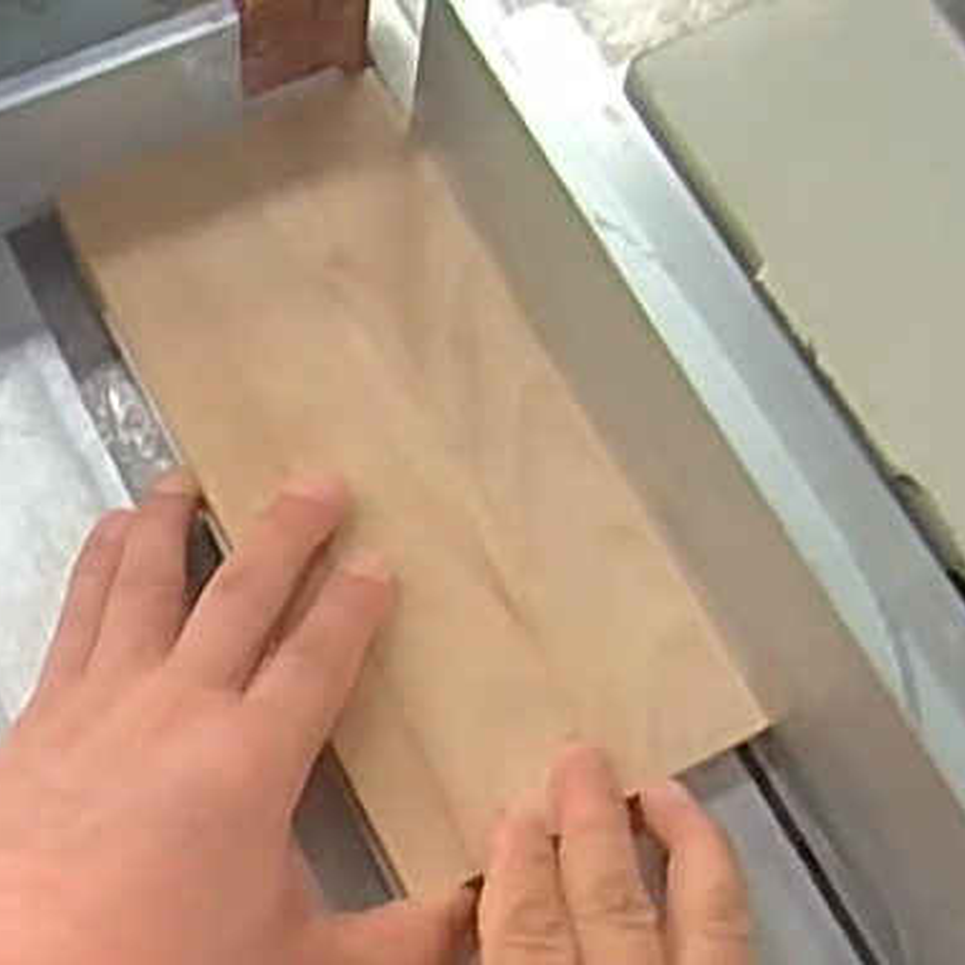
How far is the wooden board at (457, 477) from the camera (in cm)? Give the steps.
Endpoints: (274, 106), (625, 782)
Real span: about 22.4 cm
Apparent span = sqrt((625 - 274)^2 + (782 - 106)^2) = 762 px
Focal length: about 1580 px
Distance = focal length * real span / apparent span = 1580 * 22.4 / 762 = 46.4 cm
